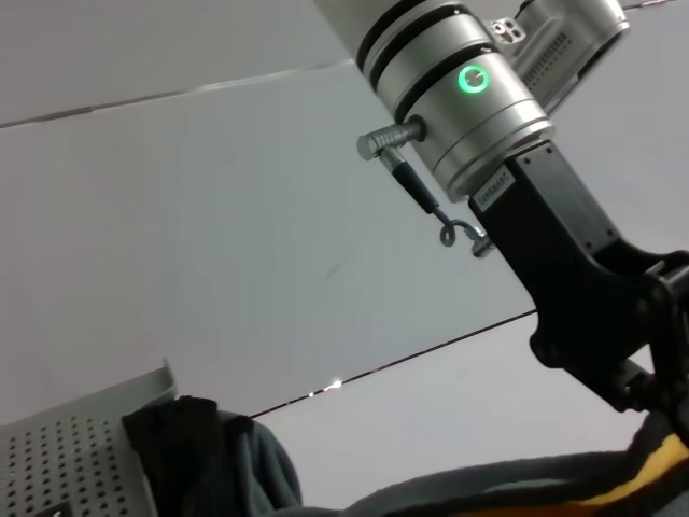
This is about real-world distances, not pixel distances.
What is the Euclidean distance between pixel (571, 131) and pixel (72, 84)?
=> 57.3 cm.
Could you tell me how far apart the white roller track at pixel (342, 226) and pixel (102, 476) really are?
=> Not found.
Camera distance of pixel (318, 179)?
=> 71.6 cm.
Need depth of the perforated box wall from the camera.
=> 42.5 cm.
